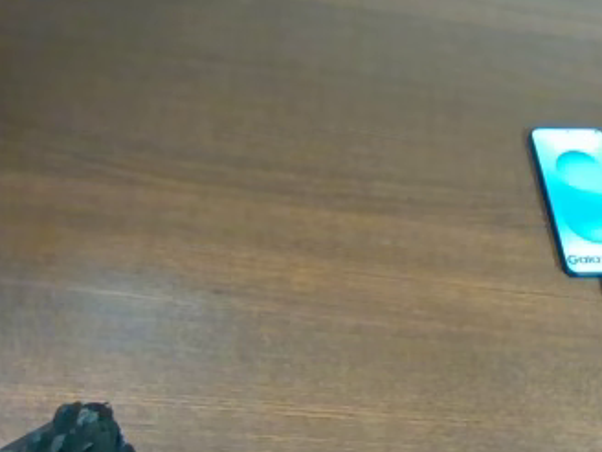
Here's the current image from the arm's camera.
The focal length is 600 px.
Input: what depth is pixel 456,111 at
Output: 55.1 cm
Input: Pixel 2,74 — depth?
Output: 58.3 cm
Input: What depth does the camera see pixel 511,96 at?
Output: 56.2 cm
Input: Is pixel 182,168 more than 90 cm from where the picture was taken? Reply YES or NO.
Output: NO
